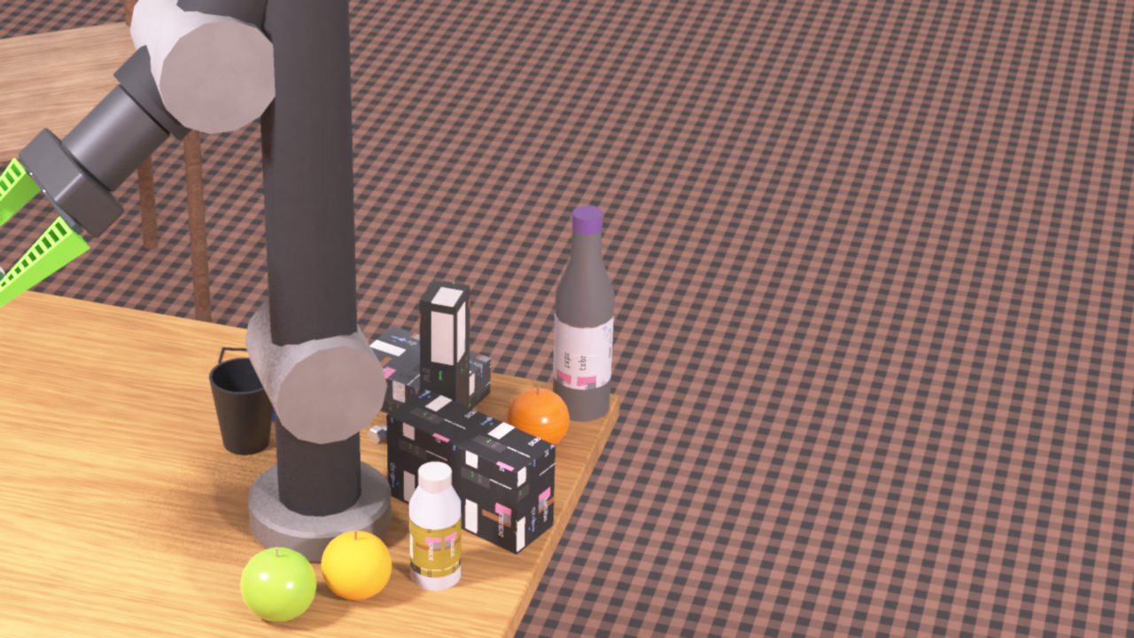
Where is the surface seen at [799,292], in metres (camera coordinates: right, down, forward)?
(0.434, -0.049, 4.381)

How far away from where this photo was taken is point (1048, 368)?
418.0 cm

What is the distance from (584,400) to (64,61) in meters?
1.962

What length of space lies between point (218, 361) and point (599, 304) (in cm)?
43.5

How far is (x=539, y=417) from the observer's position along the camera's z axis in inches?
92.80

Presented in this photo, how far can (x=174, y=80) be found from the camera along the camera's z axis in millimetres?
1961

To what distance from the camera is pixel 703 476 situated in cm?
387.1

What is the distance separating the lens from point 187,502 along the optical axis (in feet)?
7.546

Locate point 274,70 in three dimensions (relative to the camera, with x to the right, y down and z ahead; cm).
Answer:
(-24.8, -21.1, 199.0)

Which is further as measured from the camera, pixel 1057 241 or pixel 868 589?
pixel 1057 241

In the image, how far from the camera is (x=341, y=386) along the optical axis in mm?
2139

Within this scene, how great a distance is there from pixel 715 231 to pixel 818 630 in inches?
47.93

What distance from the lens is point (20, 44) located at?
13.588ft

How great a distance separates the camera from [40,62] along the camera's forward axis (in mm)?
4083

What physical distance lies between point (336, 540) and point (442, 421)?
17.0cm

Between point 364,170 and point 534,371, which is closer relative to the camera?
point 534,371

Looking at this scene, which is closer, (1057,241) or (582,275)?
(582,275)
